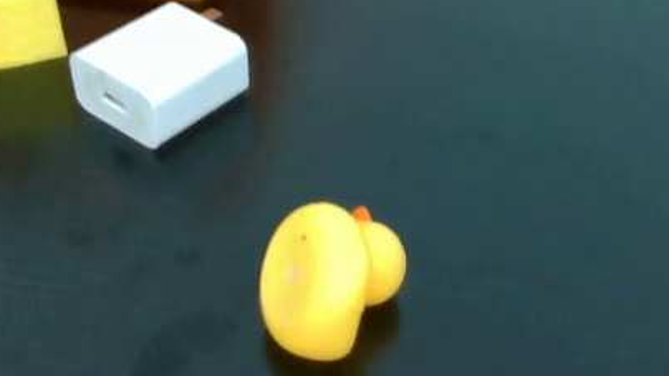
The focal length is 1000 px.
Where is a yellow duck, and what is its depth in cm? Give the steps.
Position in the image: (332, 279)
Opposite edges: (275, 339), (370, 216)
Span in pixels = sqrt((370 - 275)^2 + (339 - 216)^2) = 155 px
Physical span: about 5.4 cm
Depth = focal length * physical span / span in pixels = 1000 * 5.4 / 155 = 34.8 cm
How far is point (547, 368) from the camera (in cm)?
35.6
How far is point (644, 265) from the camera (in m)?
0.398
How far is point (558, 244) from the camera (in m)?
0.402
